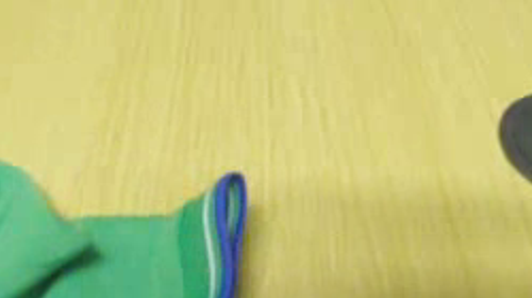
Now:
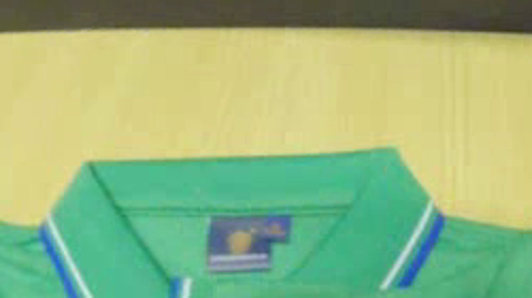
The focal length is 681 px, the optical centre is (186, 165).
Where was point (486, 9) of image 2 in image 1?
out of view
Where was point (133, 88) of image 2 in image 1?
out of view
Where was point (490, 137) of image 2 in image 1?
out of view
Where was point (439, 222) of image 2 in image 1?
out of view
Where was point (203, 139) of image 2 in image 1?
out of view
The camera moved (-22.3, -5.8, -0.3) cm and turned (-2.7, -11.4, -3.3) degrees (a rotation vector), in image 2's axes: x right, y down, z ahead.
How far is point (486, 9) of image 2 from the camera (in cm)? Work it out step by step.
In image 1: out of view, so can't triangulate
Depth: about 33.8 cm
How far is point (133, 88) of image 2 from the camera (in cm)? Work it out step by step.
In image 1: out of view, so can't triangulate
Depth: about 38.1 cm
